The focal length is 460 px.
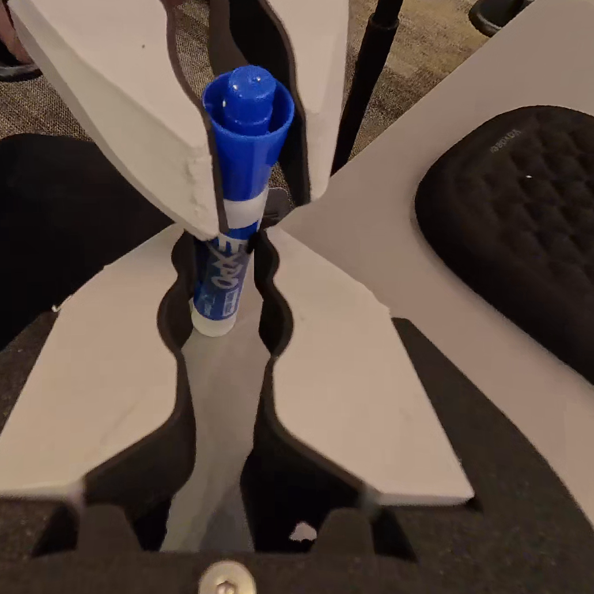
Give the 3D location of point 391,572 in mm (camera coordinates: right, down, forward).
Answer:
(10, 30, 55)

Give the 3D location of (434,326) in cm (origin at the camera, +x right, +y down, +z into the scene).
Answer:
(5.5, 1.1, 20.9)

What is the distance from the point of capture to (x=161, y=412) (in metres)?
0.07

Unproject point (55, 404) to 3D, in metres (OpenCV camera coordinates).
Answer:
(-0.039, 0.017, 0.069)

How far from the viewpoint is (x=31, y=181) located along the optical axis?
24.8 centimetres

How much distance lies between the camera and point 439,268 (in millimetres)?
223

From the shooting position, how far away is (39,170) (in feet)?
0.83

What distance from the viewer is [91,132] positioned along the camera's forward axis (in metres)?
0.09

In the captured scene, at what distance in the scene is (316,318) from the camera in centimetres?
9.5

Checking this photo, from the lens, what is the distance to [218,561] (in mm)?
52

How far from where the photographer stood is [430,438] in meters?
0.07

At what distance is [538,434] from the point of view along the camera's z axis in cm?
19.5
